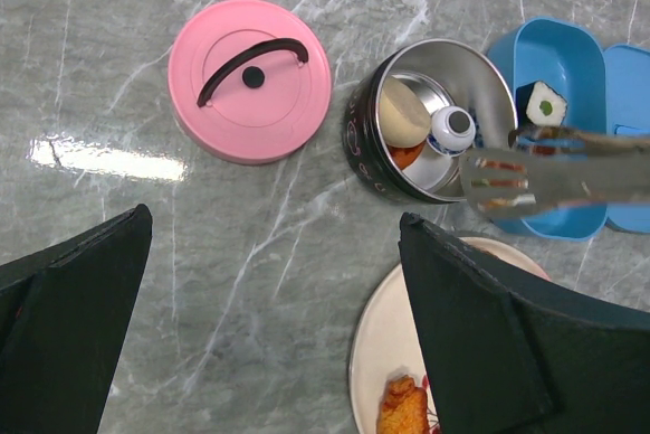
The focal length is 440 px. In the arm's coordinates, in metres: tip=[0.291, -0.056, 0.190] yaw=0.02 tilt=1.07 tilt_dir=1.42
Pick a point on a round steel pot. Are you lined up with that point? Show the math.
Round steel pot: pixel (445, 71)
Spot straight below the gripper: (213, 230)
Gap right in the image: about 0.174 m
Gap up in the image: about 0.128 m
Image right, in the arm's axes = (cos(yaw), sin(yaw)) = (cos(0.02), sin(0.02)) = (1.000, 0.020)
Image up, in the arm's axes = (-sin(yaw), cos(yaw)) = (-0.020, 1.000)
Move = gap right * image right + gap up * image up = 0.174 * (1.000, 0.020) + 0.128 * (-0.020, 1.000) = (0.171, 0.131) m
Goal = tip + move = (0.291, -0.056) + (0.171, 0.131) = (0.462, 0.075) m
Distance to move = sqrt(0.171^2 + 0.131^2) = 0.215 m
Lined up (within 0.02 m)? 0.215 >= 0.02, so no
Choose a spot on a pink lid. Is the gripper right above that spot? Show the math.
Pink lid: pixel (266, 98)
Spot straight below the gripper: (213, 230)
Gap right in the image: about 0.033 m
Gap up in the image: about 0.096 m
Image right, in the arm's axes = (cos(yaw), sin(yaw)) = (cos(0.02), sin(0.02)) = (1.000, 0.020)
Image up, in the arm's axes = (-sin(yaw), cos(yaw)) = (-0.020, 1.000)
Move = gap right * image right + gap up * image up = 0.033 * (1.000, 0.020) + 0.096 * (-0.020, 1.000) = (0.031, 0.097) m
Goal = tip + move = (0.291, -0.056) + (0.031, 0.097) = (0.322, 0.041) m
Distance to move = sqrt(0.031^2 + 0.097^2) = 0.102 m
Lined up (within 0.02 m)? 0.102 >= 0.02, so no
